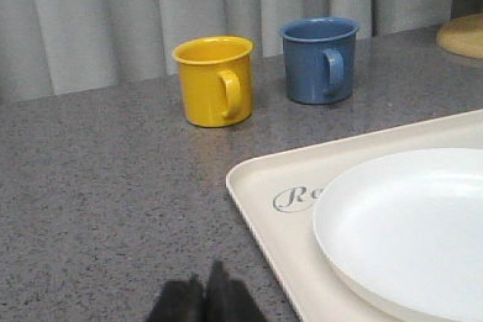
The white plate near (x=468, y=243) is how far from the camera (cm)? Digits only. 38.3
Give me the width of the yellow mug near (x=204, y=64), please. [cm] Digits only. 6.8
